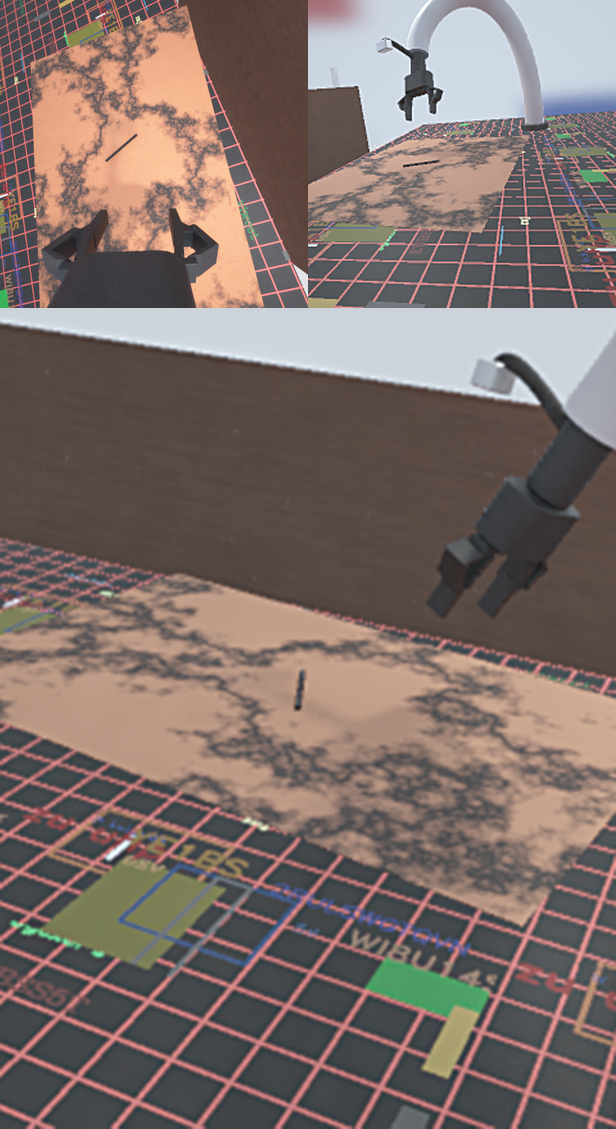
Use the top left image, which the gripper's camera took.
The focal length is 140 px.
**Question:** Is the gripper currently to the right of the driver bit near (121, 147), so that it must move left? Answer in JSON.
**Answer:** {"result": true}

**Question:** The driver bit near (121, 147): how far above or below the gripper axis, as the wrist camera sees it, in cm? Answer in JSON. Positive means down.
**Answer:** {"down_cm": -6}

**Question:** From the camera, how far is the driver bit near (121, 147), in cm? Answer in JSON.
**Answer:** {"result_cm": 29}

